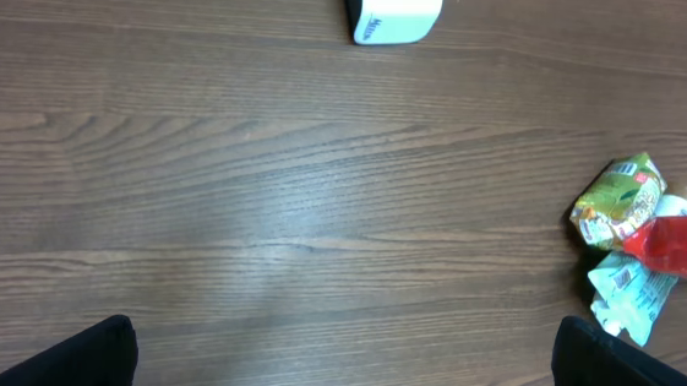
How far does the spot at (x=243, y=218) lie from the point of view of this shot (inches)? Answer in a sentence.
In this image, the depth of the spot at (x=243, y=218) is roughly 15.0 in.
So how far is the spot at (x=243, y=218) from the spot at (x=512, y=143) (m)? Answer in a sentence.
The real-world distance between the spot at (x=243, y=218) and the spot at (x=512, y=143) is approximately 0.325 m.
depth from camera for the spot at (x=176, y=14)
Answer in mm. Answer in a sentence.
Seen from the camera, the spot at (x=176, y=14) lies at a depth of 397 mm.
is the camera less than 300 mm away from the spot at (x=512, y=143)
no
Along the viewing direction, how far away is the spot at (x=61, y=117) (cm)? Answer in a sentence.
Looking through the camera, the spot at (x=61, y=117) is about 35.3 cm away.
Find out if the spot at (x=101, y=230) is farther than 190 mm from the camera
yes
